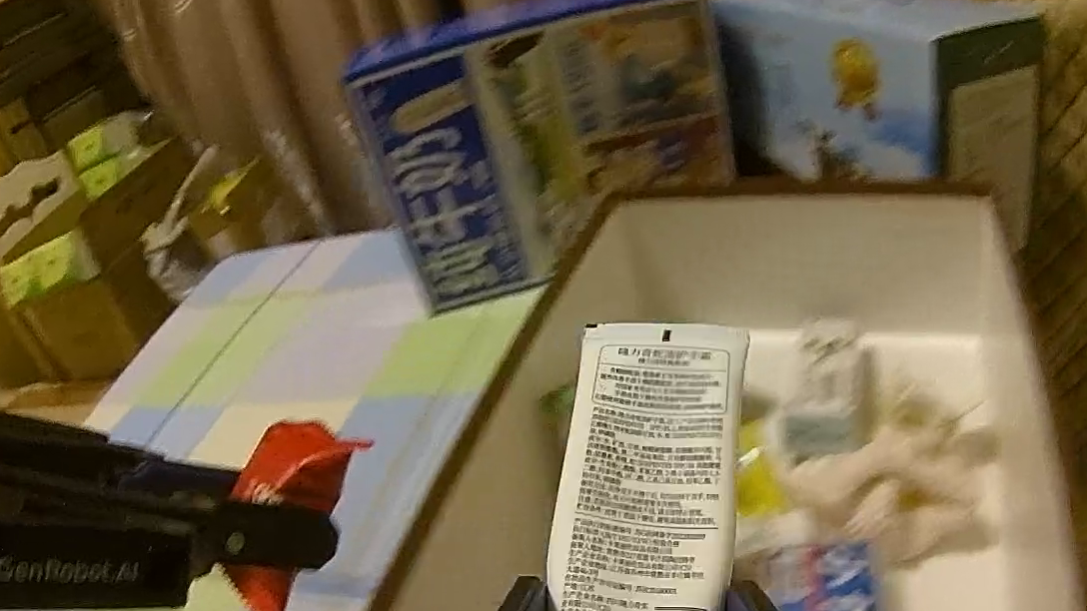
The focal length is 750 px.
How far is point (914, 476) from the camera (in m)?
0.343
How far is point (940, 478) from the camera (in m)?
0.342
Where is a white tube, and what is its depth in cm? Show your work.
Position in the image: (650, 488)
Opposite edges: (548, 556), (731, 570)
Span in the image = sqrt((731 - 548)^2 + (570 - 556)^2) = 184 px
Real span ≈ 3.7 cm
Distance = focal length * real span / span in the image = 750 * 3.7 / 184 = 15.1 cm
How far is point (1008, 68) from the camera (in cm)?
41.3
